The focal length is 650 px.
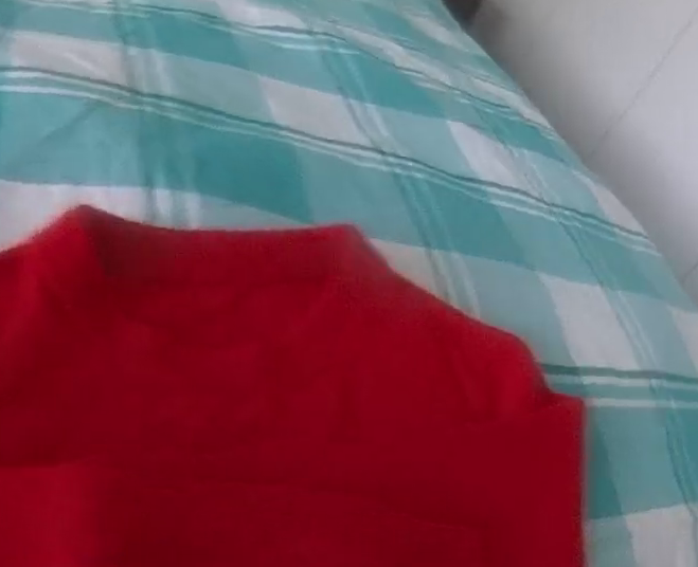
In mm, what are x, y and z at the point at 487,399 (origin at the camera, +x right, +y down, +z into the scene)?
(72, 56, 327)

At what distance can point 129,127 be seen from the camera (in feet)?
1.095

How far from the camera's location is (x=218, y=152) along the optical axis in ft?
1.177

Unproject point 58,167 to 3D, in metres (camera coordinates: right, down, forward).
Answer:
(-0.137, -0.061, 0.294)

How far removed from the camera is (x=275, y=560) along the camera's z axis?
0.684 feet

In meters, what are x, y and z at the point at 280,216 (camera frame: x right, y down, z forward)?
(-0.036, -0.036, 0.351)

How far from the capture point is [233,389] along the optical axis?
260mm

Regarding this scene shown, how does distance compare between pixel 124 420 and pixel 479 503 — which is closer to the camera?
pixel 124 420

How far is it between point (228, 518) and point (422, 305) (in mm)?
165

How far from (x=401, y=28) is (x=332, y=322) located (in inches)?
21.38

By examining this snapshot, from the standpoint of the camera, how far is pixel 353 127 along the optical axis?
1.573ft

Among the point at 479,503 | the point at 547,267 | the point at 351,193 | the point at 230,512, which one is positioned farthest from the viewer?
the point at 547,267

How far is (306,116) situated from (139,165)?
169mm

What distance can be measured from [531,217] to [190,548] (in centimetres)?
40.0

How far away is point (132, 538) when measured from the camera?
0.183 metres

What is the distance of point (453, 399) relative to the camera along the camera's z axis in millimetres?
315

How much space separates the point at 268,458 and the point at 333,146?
0.251 m

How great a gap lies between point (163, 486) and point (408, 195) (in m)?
0.286

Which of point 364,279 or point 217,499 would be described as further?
point 364,279

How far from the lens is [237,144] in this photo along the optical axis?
0.377 meters

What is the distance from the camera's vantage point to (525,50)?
171.2 cm

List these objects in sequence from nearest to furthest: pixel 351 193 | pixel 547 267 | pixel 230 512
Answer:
1. pixel 230 512
2. pixel 351 193
3. pixel 547 267
